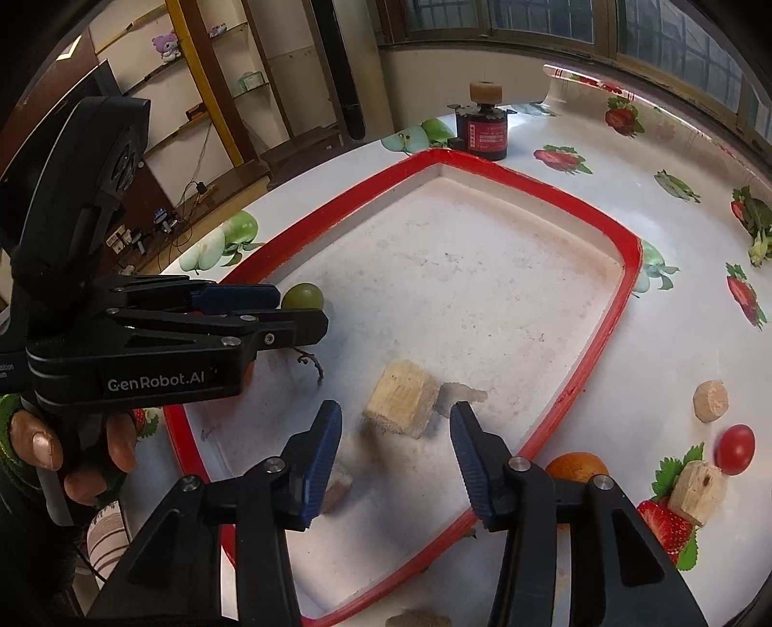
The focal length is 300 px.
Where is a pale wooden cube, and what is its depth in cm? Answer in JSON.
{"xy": [403, 399], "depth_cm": 12.5}
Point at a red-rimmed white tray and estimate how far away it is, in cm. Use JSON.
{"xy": [451, 262], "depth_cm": 19.6}
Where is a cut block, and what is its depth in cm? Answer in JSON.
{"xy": [338, 484], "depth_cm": 11.5}
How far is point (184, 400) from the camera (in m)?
0.073
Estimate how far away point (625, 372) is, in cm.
13.4
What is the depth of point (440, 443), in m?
0.136
